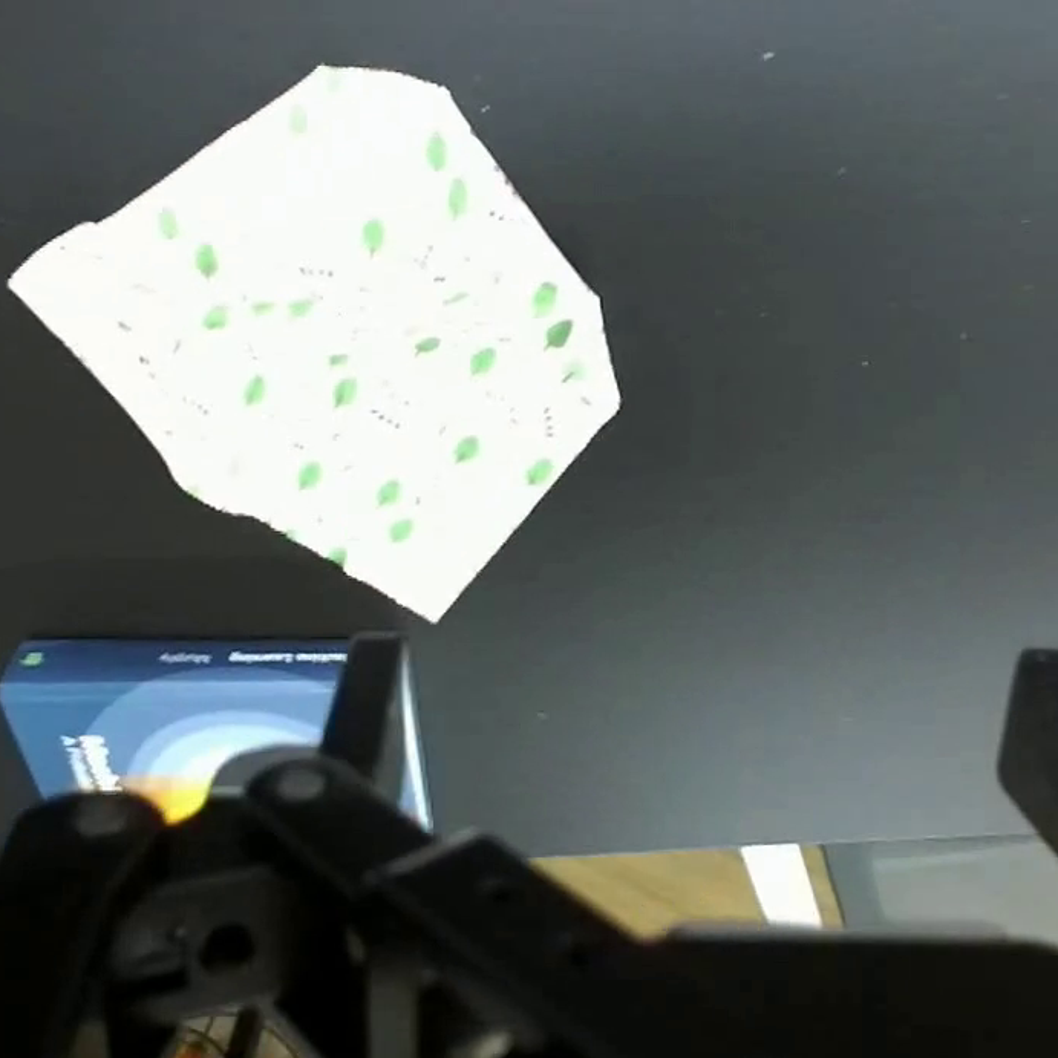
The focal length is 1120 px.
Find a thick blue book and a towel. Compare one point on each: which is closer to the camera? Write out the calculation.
Thick blue book: pixel (129, 695), depth ≈ 65.2 cm
Towel: pixel (374, 339), depth ≈ 55.7 cm
Depths: 55.7 < 65.2
Answer: towel
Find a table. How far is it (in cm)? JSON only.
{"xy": [894, 458], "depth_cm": 57.6}
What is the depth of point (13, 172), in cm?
52.2
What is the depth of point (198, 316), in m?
0.555
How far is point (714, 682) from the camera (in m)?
0.670
